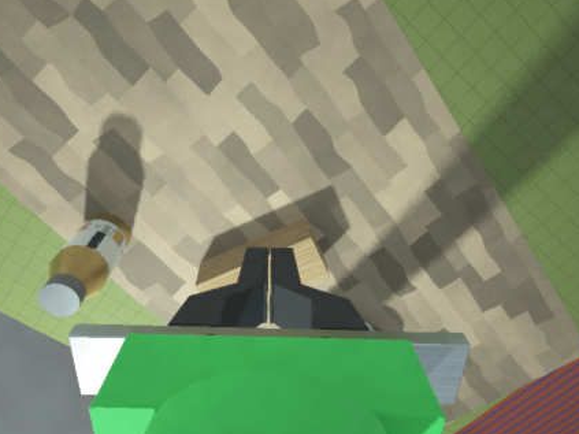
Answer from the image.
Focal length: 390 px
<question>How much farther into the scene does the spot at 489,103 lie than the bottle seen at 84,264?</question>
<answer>5.5 centimetres</answer>
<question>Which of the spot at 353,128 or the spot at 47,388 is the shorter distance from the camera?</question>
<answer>the spot at 353,128</answer>
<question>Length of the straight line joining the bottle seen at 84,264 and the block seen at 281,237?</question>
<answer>17.0 centimetres</answer>
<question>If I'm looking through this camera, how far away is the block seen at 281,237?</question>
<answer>37.1 centimetres</answer>
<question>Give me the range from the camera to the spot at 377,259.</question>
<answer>41.3 centimetres</answer>
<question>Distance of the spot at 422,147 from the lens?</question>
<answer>36.4 centimetres</answer>
